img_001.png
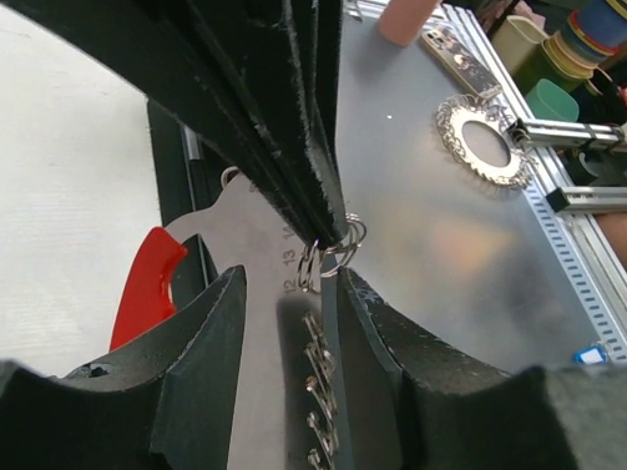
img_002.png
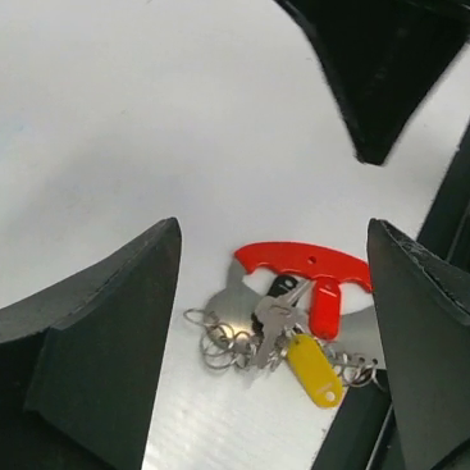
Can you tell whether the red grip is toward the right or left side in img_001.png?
left

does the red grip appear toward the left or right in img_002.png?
right

